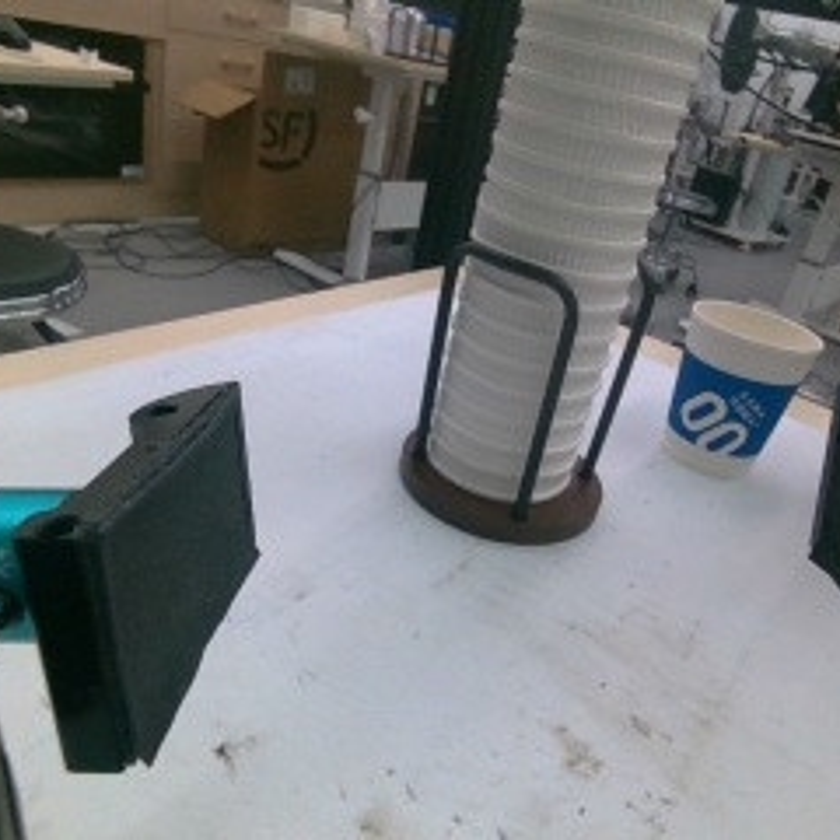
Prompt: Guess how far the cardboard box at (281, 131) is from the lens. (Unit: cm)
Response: 243.7 centimeters.

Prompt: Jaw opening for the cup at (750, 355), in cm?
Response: 6.4 centimeters.

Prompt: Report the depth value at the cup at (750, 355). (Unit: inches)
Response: 16.8 inches.

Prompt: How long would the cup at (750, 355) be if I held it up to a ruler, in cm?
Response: 10.7 centimeters.

